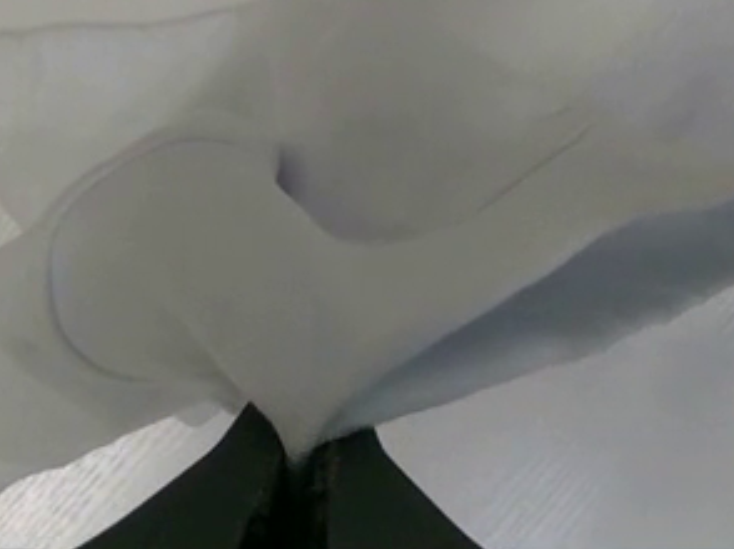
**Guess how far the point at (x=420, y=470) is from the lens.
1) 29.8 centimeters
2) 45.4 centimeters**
2

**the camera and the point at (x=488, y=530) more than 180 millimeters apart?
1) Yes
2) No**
1

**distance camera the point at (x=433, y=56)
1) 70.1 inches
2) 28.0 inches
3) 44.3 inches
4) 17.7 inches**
4

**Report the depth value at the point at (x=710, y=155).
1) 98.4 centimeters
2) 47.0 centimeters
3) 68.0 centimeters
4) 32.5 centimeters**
2

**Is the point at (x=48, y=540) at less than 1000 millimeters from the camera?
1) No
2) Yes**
2

